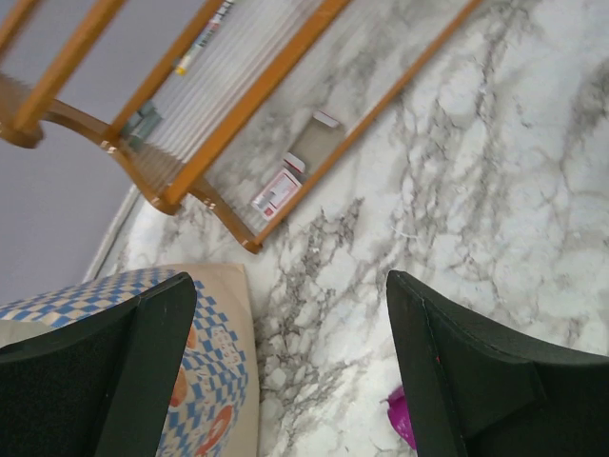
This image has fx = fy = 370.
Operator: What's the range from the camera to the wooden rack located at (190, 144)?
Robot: 0.391 m.
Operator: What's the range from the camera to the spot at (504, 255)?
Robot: 0.407 m.
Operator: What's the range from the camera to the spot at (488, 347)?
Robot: 0.073 m.
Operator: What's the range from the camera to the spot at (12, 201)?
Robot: 0.490 m.
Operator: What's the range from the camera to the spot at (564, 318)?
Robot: 0.379 m.
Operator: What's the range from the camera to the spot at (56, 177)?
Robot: 0.522 m.
